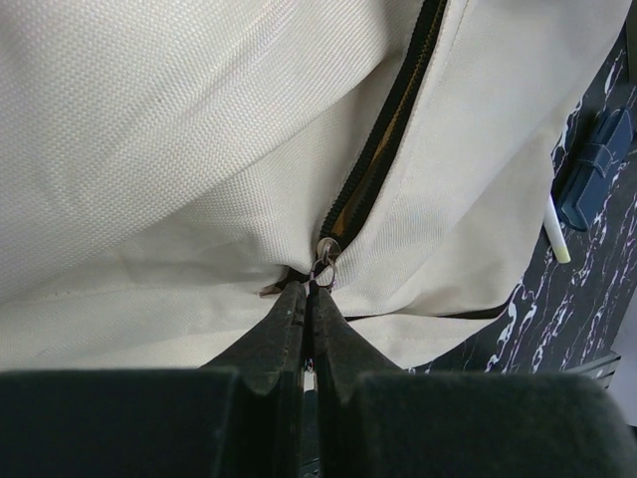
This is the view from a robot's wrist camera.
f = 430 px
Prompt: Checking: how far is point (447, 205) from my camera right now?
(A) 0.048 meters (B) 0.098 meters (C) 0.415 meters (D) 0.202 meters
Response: D

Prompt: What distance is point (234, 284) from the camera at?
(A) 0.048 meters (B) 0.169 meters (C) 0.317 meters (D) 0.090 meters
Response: B

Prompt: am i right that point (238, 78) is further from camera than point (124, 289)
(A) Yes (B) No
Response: B

